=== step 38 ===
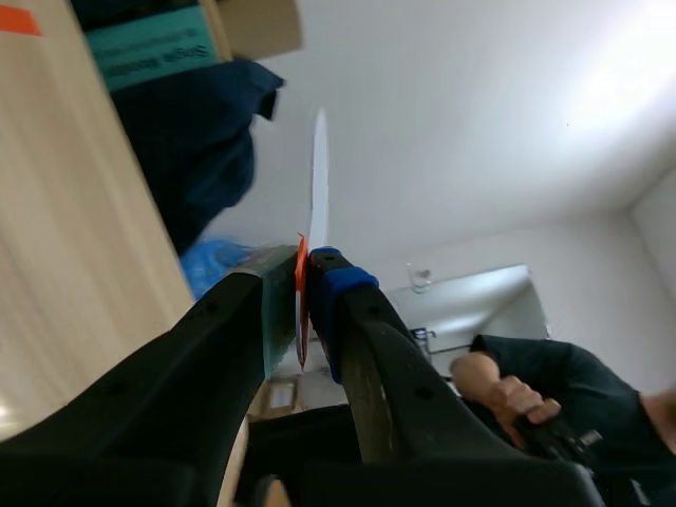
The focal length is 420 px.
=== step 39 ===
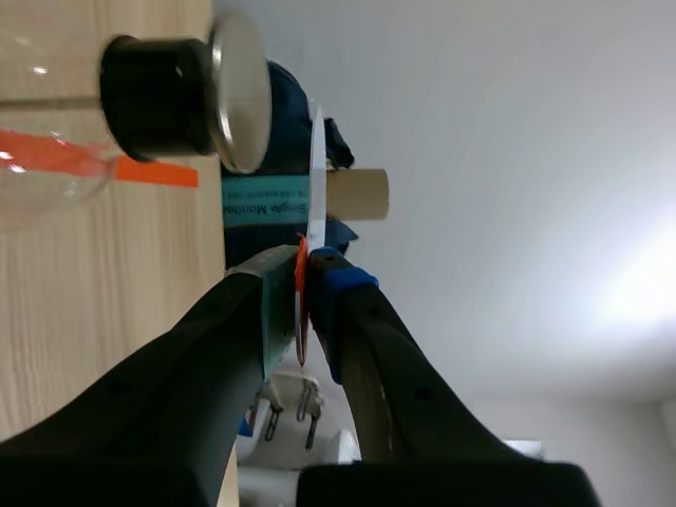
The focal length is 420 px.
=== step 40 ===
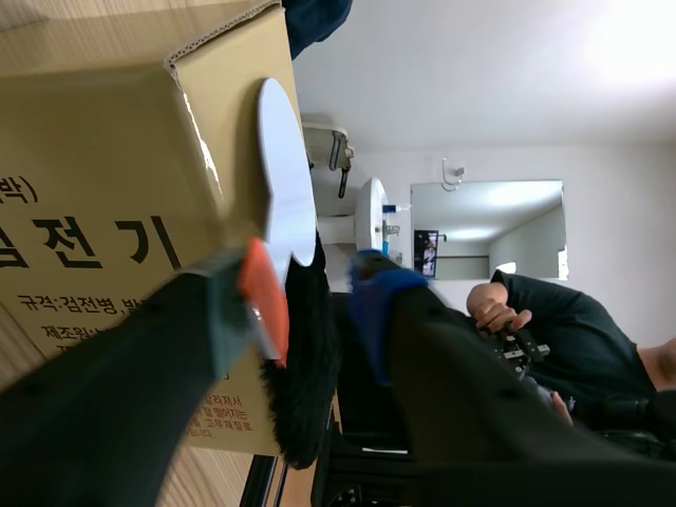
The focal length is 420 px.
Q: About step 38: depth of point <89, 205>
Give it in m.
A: 0.36 metres
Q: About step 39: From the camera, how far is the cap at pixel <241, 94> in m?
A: 0.13 metres
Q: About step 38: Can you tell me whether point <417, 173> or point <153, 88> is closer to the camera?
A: point <153, 88>
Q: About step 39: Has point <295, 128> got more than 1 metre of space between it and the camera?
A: no
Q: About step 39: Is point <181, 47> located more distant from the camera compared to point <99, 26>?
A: no
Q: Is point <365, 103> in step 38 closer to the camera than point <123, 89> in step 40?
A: no
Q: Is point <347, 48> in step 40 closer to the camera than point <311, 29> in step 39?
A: no
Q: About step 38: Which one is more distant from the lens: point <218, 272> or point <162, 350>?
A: point <218, 272>
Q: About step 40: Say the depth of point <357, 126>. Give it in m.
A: 2.18 metres
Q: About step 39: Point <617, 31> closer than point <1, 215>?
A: no
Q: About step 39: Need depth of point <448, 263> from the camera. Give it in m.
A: 1.41 metres
